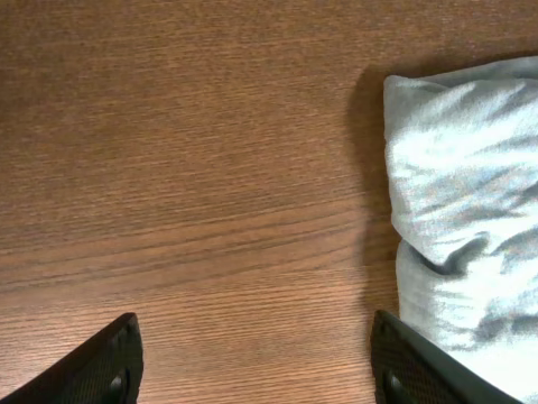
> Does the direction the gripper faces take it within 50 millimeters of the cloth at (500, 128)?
no
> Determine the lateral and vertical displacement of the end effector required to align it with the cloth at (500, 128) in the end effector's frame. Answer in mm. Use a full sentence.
Aligning the claw with the cloth at (500, 128) in the gripper's frame takes 117 millimeters to the right and 28 millimeters up.
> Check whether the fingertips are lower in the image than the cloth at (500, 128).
Yes.
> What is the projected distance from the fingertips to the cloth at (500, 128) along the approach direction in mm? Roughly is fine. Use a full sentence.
The approach depth from the fingertips to the cloth at (500, 128) is about 101 millimeters.
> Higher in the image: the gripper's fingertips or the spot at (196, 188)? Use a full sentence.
The spot at (196, 188) is higher in the image.
